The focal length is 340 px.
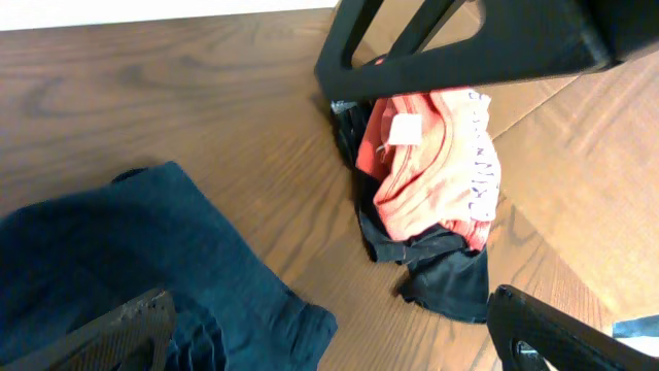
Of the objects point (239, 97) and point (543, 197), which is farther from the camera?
point (543, 197)

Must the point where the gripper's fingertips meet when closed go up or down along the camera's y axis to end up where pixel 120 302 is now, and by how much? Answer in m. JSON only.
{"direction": "down", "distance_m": 0.046}

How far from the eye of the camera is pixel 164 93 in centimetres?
36.3

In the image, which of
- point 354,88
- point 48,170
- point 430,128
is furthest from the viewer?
point 430,128

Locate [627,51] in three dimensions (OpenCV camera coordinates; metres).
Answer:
(0.050, -0.023, 0.056)

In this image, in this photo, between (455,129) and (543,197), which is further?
(543,197)

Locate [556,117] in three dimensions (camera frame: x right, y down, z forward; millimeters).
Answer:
(366, -110, 541)

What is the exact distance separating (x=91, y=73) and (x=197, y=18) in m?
0.179

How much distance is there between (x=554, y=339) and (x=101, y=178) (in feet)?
1.076

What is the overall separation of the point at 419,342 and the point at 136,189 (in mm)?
317

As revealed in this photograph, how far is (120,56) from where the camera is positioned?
35.9 centimetres

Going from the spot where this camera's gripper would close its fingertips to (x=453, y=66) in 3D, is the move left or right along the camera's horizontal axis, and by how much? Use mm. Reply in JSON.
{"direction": "right", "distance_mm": 28}

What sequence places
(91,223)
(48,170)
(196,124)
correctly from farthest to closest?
(196,124) → (48,170) → (91,223)

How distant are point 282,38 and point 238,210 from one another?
326mm

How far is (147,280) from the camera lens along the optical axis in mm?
241

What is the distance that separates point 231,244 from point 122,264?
0.079 m

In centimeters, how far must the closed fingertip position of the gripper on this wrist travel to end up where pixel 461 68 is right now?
7.0

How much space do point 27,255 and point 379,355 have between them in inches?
11.71

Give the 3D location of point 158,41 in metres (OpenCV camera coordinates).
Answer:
(-0.208, -0.172, 0.396)

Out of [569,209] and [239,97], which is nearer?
[239,97]

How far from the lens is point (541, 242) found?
2.025ft

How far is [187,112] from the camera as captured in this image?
0.366 meters

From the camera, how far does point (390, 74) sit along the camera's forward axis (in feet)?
0.299

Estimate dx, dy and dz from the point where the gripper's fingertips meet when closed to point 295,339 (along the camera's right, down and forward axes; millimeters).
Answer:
(-28, 86, 164)

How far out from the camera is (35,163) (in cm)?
26.5

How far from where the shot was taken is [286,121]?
1.438 feet

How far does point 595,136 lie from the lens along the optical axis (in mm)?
519
